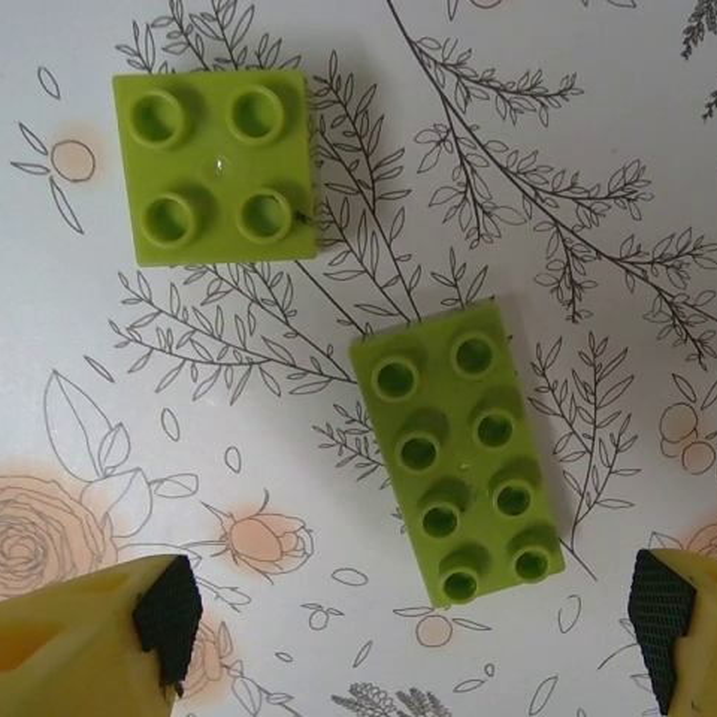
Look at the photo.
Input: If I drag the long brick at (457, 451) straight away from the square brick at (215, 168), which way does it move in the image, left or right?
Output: right
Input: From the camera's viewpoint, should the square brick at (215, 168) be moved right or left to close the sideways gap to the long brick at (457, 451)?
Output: right
